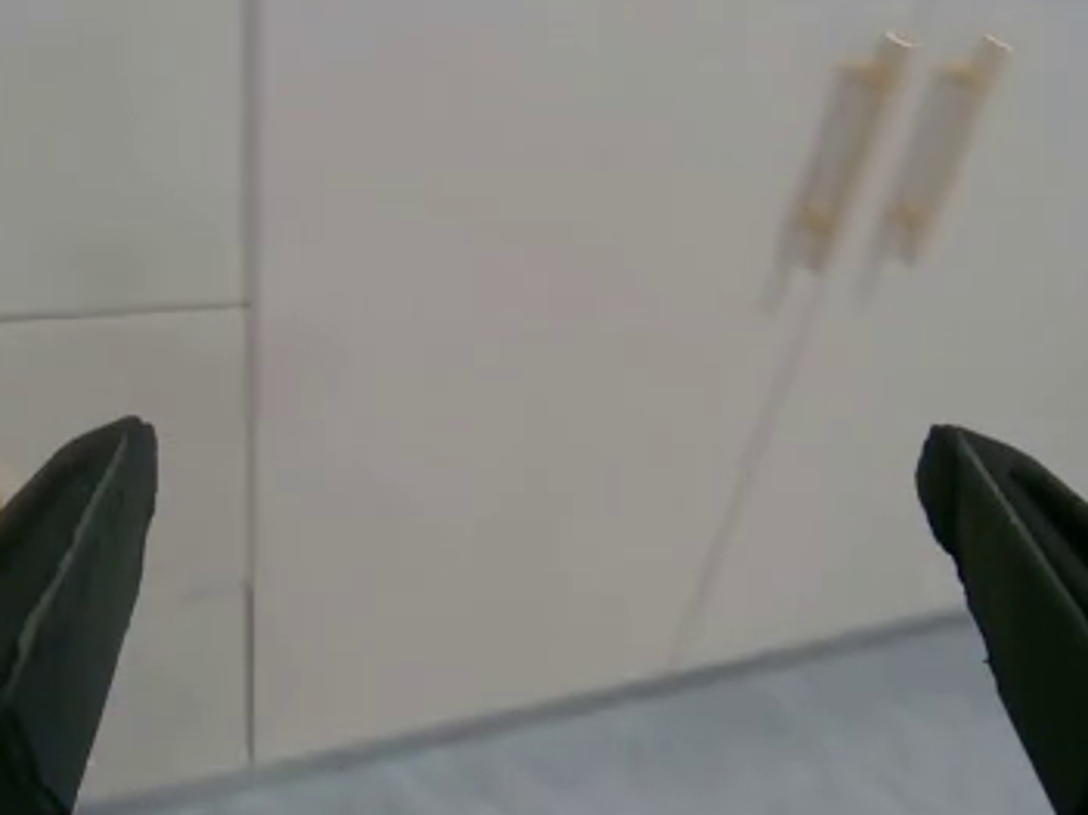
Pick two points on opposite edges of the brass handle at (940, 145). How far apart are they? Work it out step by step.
Physical span ≈ 15.3 cm
Endpoints: (899, 243), (987, 35)
Span in the image = sqrt((987 - 899)^2 + (243 - 35)^2) = 226 px
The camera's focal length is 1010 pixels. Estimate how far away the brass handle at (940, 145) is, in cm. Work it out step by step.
Distance = focal length * physical span / span in the image = 1010 * 15.3 / 226 = 68.4 cm
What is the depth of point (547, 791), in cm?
101.5
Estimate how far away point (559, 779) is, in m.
1.030
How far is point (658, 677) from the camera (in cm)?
108.1
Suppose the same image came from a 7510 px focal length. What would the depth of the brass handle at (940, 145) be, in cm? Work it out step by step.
Distance = focal length * physical span / span in the image = 7510 * 15.3 / 226 = 508.4 cm
